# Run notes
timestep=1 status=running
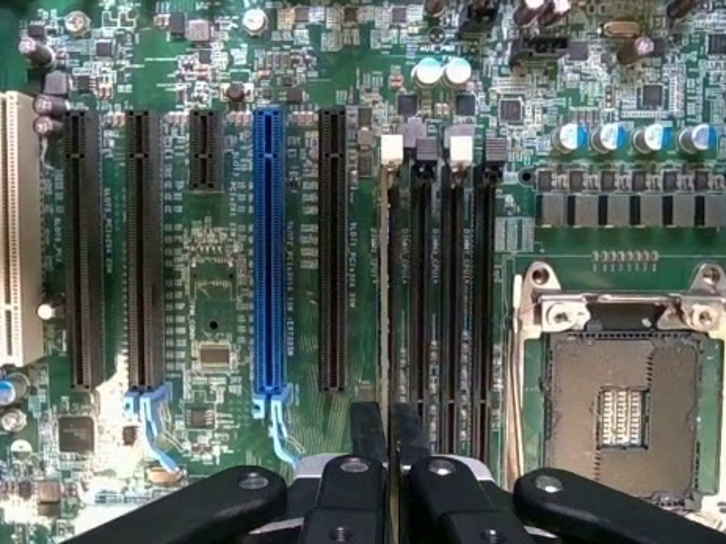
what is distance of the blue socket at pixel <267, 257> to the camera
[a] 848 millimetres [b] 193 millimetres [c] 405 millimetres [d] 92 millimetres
[b] 193 millimetres
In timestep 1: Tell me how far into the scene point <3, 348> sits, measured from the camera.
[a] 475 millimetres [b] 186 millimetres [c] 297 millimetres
[b] 186 millimetres
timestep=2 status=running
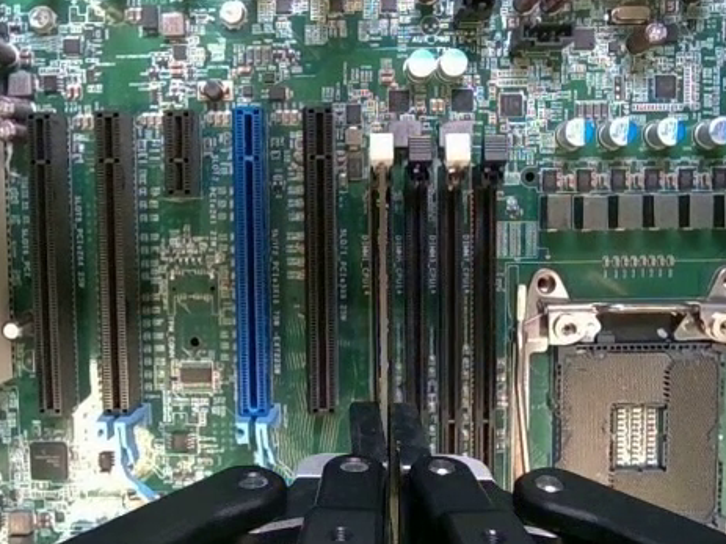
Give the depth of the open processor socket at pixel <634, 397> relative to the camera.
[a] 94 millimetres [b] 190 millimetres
[b] 190 millimetres
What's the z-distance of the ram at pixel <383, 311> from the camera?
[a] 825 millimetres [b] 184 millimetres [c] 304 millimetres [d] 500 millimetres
[b] 184 millimetres
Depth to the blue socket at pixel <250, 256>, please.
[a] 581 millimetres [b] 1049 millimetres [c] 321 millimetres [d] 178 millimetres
[d] 178 millimetres
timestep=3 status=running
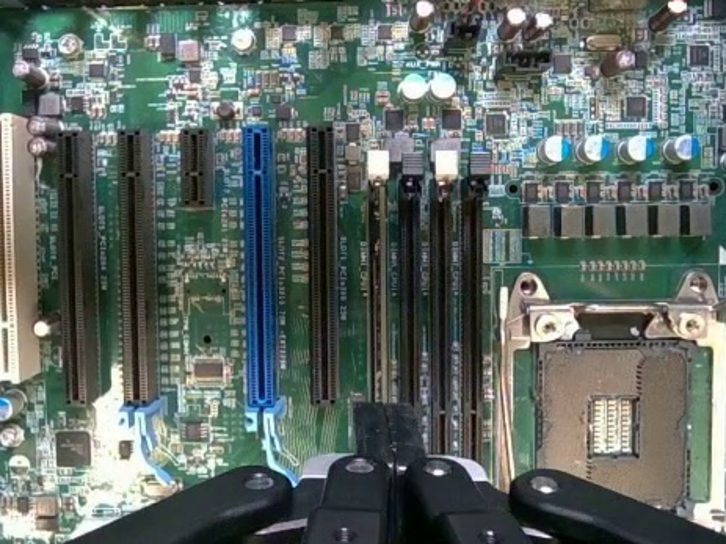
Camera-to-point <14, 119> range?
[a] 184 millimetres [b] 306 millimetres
[a] 184 millimetres
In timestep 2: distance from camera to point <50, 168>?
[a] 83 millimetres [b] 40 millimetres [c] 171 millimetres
[c] 171 millimetres
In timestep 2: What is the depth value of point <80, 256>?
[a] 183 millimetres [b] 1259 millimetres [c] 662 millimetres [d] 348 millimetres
[a] 183 millimetres
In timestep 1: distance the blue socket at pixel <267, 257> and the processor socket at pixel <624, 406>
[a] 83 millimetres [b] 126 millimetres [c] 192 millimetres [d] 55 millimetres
[b] 126 millimetres
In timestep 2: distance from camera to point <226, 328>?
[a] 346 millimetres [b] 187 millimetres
[b] 187 millimetres
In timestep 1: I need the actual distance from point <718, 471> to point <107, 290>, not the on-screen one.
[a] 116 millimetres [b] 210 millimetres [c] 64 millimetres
[b] 210 millimetres
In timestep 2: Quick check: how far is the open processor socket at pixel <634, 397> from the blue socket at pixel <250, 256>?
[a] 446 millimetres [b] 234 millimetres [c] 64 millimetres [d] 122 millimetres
[d] 122 millimetres
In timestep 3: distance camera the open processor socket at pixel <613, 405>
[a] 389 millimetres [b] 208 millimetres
[b] 208 millimetres
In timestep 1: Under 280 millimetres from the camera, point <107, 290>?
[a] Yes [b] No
[a] Yes
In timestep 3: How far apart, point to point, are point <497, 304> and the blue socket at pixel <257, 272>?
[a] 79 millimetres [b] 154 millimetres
[a] 79 millimetres
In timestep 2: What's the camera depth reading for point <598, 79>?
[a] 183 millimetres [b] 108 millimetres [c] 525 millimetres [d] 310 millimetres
[a] 183 millimetres
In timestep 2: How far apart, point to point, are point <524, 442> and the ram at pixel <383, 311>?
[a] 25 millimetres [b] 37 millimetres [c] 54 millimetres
[c] 54 millimetres
